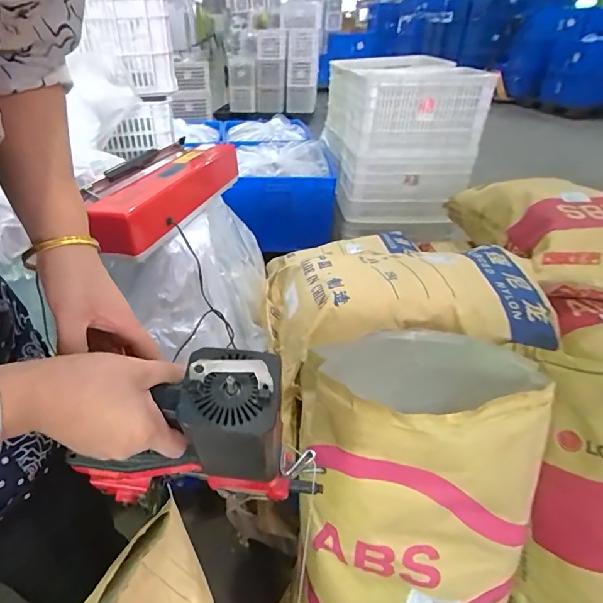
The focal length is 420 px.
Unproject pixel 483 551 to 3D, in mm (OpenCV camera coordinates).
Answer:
(264, 370, 659)

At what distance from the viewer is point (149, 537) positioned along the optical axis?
0.38 m

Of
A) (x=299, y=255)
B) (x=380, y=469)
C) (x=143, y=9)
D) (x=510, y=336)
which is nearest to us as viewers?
(x=380, y=469)

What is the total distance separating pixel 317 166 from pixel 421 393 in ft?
5.46

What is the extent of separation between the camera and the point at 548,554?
81.6 centimetres

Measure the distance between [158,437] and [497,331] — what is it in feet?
2.59

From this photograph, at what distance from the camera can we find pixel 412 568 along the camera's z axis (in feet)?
2.15

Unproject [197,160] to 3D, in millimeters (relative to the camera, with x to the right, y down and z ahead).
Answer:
(-216, -290, 844)

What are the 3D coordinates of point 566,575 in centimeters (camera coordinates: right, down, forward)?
(46.2, 48.4, 80.7)

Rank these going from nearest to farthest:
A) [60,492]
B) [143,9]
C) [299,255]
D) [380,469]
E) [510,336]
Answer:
[60,492]
[380,469]
[510,336]
[143,9]
[299,255]

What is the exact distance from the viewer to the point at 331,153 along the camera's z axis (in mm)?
2331

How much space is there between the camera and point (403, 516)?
622 mm

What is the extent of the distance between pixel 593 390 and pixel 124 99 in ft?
3.96

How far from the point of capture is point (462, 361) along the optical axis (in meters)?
0.83

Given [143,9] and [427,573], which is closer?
[427,573]

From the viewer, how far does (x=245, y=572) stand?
97.9 centimetres

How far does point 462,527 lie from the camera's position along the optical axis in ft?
2.10

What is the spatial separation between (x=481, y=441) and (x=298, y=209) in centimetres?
146.3

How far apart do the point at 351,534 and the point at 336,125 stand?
2003 mm

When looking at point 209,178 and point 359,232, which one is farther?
point 359,232

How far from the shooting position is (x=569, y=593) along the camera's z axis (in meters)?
0.81

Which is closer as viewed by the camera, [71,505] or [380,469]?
[71,505]

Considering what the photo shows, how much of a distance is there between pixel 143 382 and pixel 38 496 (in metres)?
0.21
